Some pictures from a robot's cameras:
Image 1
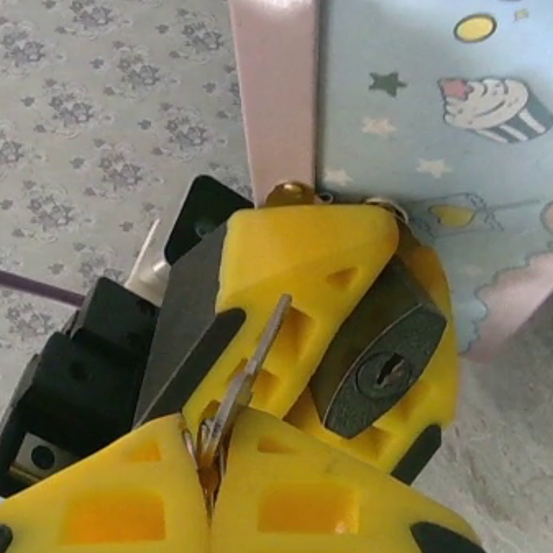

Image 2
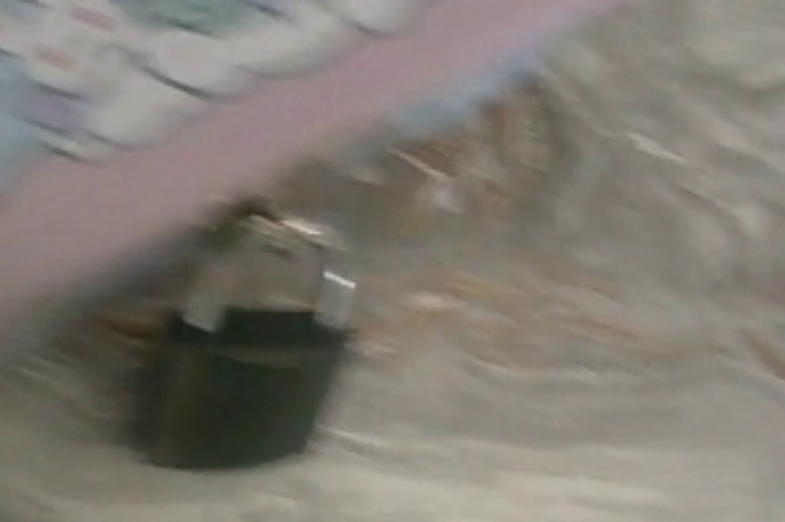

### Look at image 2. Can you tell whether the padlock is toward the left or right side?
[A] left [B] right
[A] left

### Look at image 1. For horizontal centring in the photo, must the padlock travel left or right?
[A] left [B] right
[A] left

